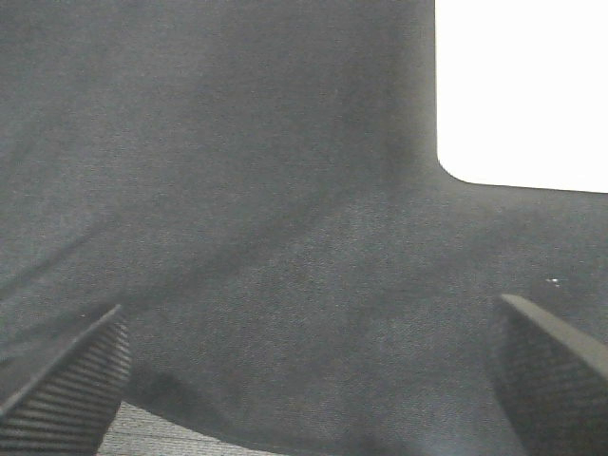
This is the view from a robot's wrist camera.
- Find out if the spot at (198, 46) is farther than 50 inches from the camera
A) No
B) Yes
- A
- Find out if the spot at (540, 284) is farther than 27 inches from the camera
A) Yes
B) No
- B
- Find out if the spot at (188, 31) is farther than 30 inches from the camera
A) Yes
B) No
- B
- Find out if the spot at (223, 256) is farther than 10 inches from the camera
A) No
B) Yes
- B
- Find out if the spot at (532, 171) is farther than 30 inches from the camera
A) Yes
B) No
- B
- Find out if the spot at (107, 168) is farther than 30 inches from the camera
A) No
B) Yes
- A
